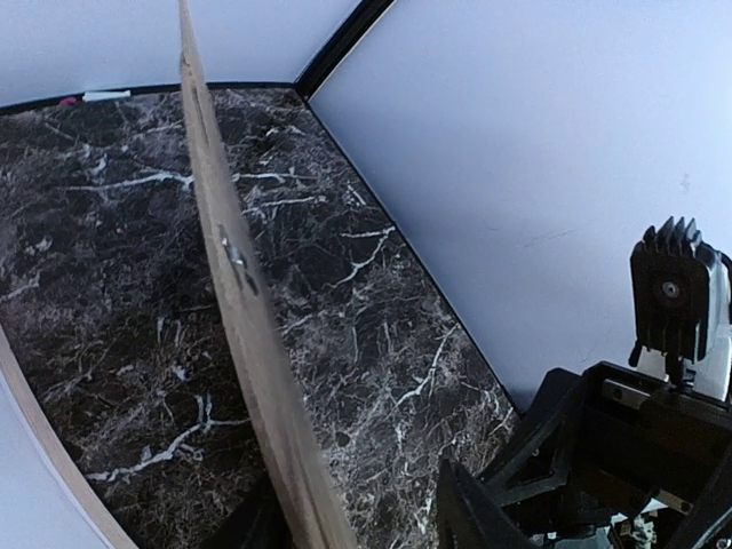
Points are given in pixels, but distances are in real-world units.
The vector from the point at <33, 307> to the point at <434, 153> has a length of 57 cm.
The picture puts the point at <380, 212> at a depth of 59 cm.
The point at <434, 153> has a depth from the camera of 60 cm.
